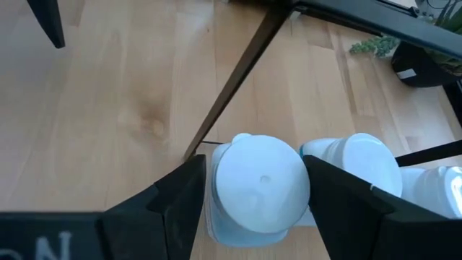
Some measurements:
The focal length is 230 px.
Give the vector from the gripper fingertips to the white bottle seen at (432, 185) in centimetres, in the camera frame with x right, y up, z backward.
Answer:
(10.3, -1.3, -2.1)
